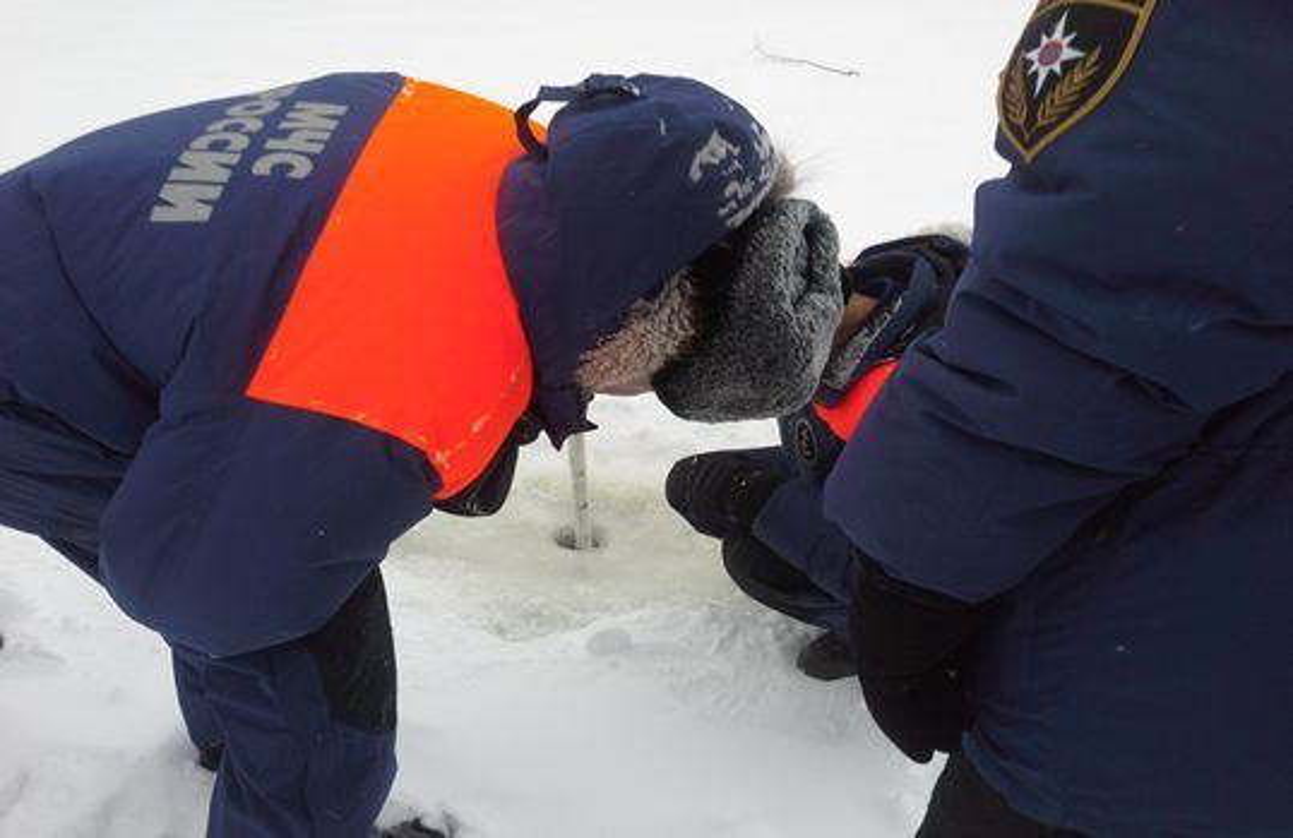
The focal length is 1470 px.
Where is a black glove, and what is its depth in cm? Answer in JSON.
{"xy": [912, 661], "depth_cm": 154.7}
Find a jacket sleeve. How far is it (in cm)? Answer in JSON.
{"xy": [255, 522], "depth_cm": 146.7}
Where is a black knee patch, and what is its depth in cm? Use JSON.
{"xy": [359, 659], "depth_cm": 179.5}
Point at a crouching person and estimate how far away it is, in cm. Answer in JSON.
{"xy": [808, 447], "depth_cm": 240.2}
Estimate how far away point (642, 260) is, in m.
1.517
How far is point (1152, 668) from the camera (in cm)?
141.5
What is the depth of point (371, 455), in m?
1.468
